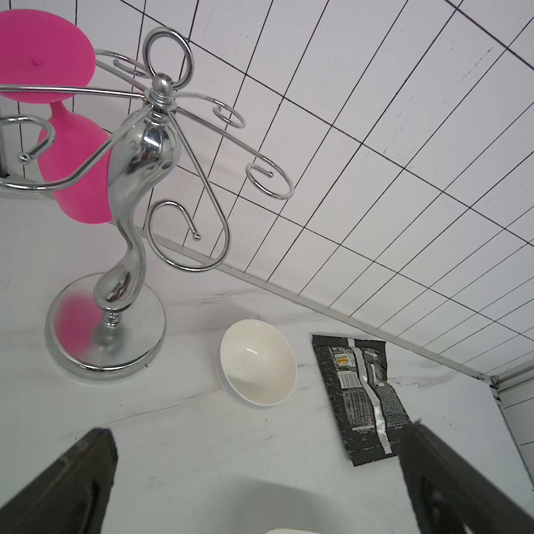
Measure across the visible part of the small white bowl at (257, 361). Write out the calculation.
Physical size ≈ 11.6 cm
Opposite edges: (217, 359), (297, 369)
Size in pixels = √((297 - 217)² + (369 - 359)²) = 81 px
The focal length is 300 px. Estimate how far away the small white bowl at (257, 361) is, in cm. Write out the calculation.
Distance from the camera = focal length · physical size / size in pixels = 300 · 11.6 / 81 = 43.0 cm
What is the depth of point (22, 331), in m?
0.364
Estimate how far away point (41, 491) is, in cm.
6.9
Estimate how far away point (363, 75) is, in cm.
38.6
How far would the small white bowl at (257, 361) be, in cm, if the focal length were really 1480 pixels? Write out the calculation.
Distance from the camera = focal length · physical size / size in pixels = 1480 · 11.6 / 81 = 212.0 cm
